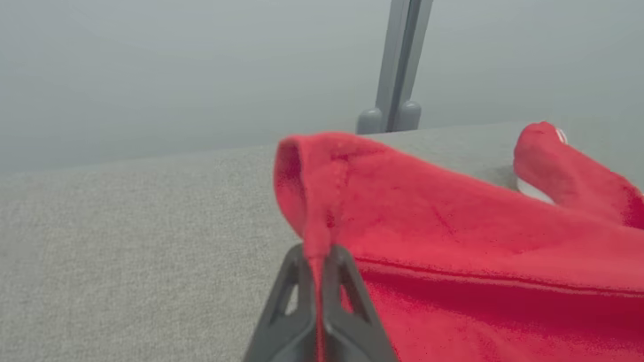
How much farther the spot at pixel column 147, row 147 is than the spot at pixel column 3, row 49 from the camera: 117 mm.
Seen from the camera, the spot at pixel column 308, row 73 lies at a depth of 635 mm.
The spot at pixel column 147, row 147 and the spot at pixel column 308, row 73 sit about 252 mm from each other.
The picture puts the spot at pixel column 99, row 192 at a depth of 309 mm.
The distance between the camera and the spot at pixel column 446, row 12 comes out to 652 mm.
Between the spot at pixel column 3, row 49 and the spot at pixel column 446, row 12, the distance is 572 mm.
